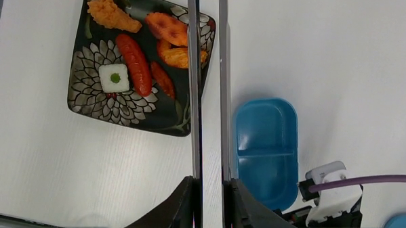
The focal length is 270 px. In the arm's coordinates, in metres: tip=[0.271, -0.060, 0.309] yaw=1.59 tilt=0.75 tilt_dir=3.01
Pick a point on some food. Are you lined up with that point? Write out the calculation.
Food: pixel (134, 63)
Spot straight below the gripper: (191, 138)
Error right in the image: about -0.085 m
Error up in the image: about 0.114 m
Image right, in the arm's axes = (cos(yaw), sin(yaw)) = (cos(1.59), sin(1.59)) = (-0.019, 1.000)
Image up, in the arm's axes = (-sin(yaw), cos(yaw)) = (-1.000, -0.019)
Move = error right * image right + error up * image up = -0.085 * (-0.019, 1.000) + 0.114 * (-1.000, -0.019) = (-0.112, -0.087) m
Goal = tip + move = (0.271, -0.060) + (-0.112, -0.087) = (0.159, -0.147) m
Distance to move = sqrt((-0.112)^2 + (-0.087)^2) = 0.142 m
Lined up (within 0.02 m)? 0.142 >= 0.02, so no
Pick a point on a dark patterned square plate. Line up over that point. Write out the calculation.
Dark patterned square plate: pixel (91, 87)
Spot straight below the gripper: (191, 138)
Error right in the image: about -0.151 m
Error up in the image: about 0.080 m
Image right, in the arm's axes = (cos(yaw), sin(yaw)) = (cos(1.59), sin(1.59)) = (-0.019, 1.000)
Image up, in the arm's axes = (-sin(yaw), cos(yaw)) = (-1.000, -0.019)
Move = error right * image right + error up * image up = -0.151 * (-0.019, 1.000) + 0.080 * (-1.000, -0.019) = (-0.077, -0.153) m
Goal = tip + move = (0.271, -0.060) + (-0.077, -0.153) = (0.194, -0.213) m
Distance to move = sqrt((-0.077)^2 + (-0.153)^2) = 0.171 m
Lined up before moving (within 0.02 m)? 0.171 >= 0.02, so no
